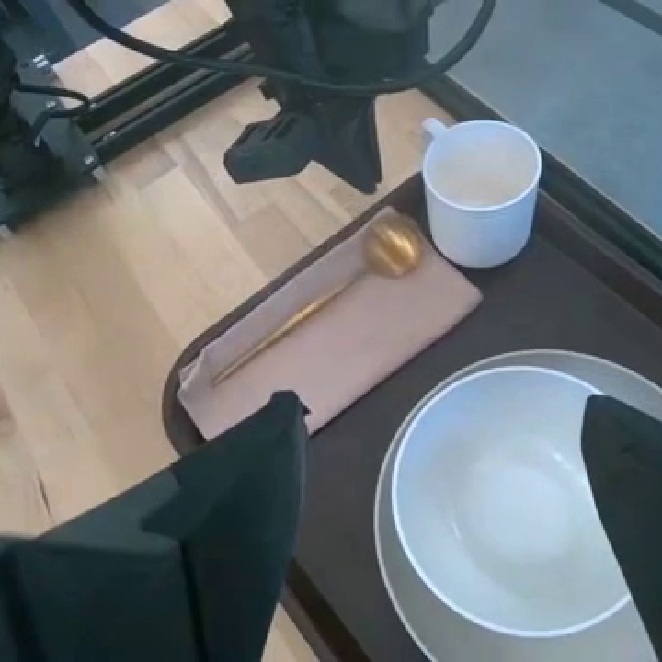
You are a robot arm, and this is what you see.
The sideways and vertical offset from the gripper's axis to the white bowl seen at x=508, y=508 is 6.9 cm to the right and 18.8 cm down.
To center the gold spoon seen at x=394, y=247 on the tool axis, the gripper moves 0.3 cm to the left and 5.5 cm down.
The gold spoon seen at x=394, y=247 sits 40.1 cm from the gripper's fingertips.
